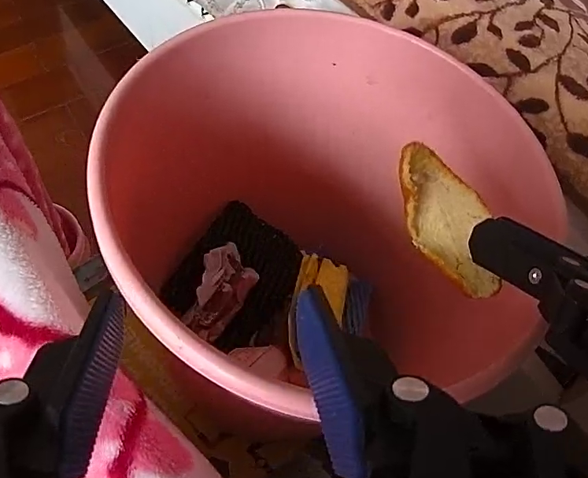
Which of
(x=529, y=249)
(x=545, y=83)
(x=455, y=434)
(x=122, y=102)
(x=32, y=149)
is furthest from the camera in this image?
(x=32, y=149)

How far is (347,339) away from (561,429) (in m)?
0.050

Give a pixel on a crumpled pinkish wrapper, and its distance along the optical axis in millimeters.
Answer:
[222,279], 341 millimeters

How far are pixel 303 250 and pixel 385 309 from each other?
0.087 metres

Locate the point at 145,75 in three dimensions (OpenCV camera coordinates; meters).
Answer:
(-0.070, -0.078, 0.215)

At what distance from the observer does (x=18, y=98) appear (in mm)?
870

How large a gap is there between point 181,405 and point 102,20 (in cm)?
101.6

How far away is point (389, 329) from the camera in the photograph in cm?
38.6

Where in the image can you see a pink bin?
(297, 101)

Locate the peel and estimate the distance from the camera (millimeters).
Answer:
(442, 212), 192 millimeters

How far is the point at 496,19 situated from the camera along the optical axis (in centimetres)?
34.6

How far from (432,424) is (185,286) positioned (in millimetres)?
273

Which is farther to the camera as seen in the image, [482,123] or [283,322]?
[283,322]

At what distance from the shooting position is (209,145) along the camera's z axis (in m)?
0.288

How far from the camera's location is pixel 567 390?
416mm

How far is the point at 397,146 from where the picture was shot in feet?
1.055

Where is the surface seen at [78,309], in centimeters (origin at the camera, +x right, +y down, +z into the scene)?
(-8.6, 3.0, 18.2)

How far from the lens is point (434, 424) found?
7.7 cm

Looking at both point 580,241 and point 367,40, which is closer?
point 367,40

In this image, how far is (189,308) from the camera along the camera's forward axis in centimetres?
32.6
